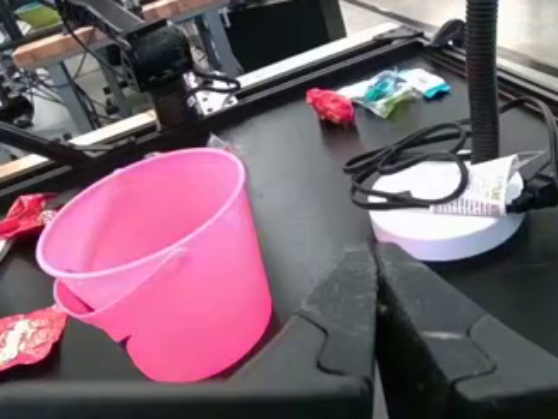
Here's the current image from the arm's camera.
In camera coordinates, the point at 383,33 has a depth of 862 mm.
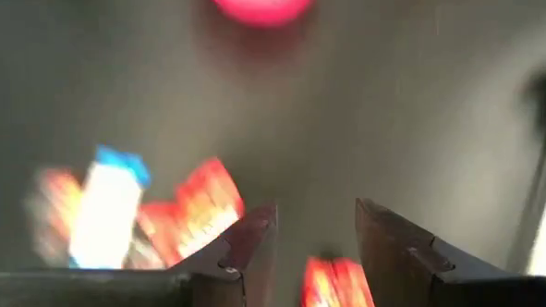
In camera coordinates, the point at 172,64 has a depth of 255 mm.
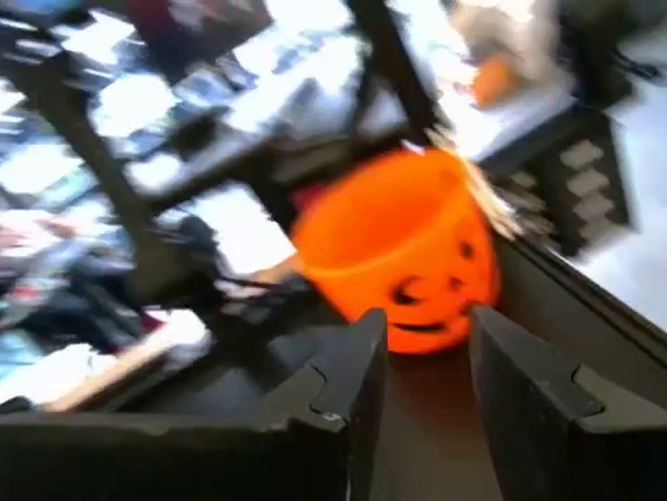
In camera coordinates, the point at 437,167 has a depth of 426 mm.
